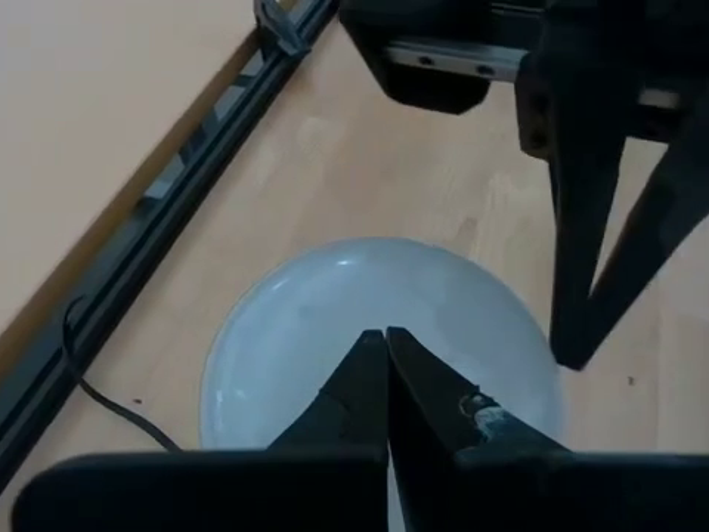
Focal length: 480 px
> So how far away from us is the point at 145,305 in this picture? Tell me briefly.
33.5 centimetres.
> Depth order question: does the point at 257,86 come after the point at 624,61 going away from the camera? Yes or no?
Yes
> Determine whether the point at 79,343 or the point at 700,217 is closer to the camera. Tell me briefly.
The point at 700,217, I think.
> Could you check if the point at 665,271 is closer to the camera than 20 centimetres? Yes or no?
No
